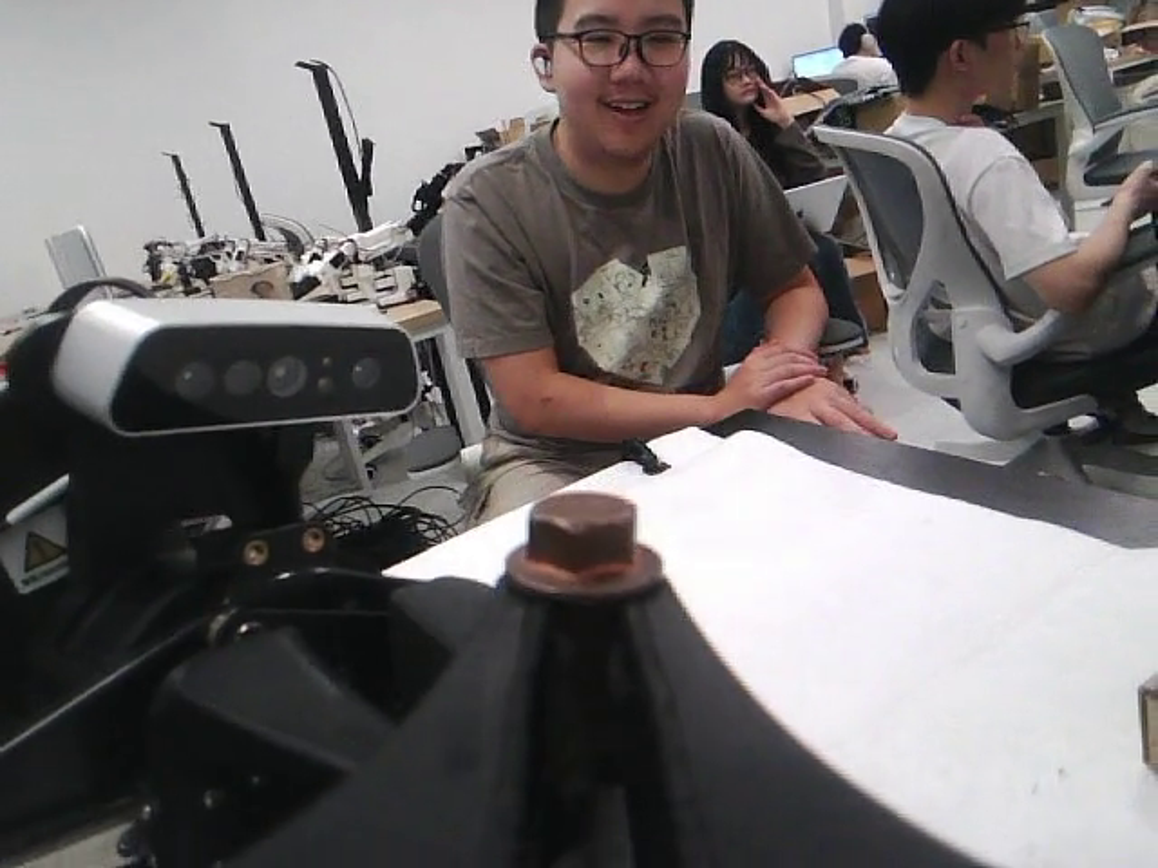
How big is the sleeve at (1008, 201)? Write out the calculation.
Real size ≈ 19.0 cm
Endpoints: (989, 167), (1043, 263)
Apparent size = sqrt((1043 - 989)^2 + (263 - 167)^2) = 110 px
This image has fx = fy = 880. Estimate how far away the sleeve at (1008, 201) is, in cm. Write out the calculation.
Distance = focal length * real size / apparent size = 880 * 19.0 / 110 = 152.0 cm
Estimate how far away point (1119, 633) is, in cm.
46.8
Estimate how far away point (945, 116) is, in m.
1.644
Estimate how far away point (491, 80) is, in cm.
536.4
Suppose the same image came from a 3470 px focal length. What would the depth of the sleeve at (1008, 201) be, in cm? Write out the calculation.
Distance = focal length * real size / apparent size = 3470 * 19.0 / 110 = 599.4 cm
